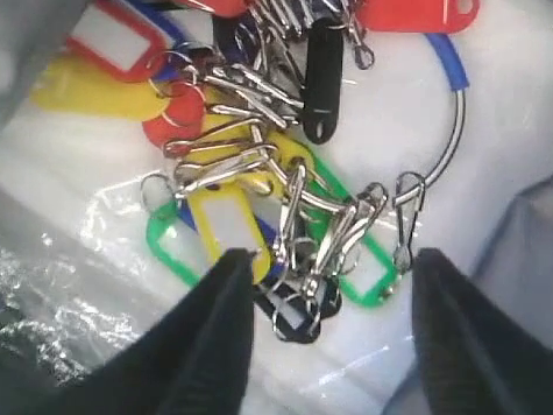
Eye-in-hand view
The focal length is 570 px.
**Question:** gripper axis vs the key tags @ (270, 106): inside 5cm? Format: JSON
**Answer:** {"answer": true}

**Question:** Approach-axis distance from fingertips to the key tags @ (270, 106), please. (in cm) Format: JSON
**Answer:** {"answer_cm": 10.7}

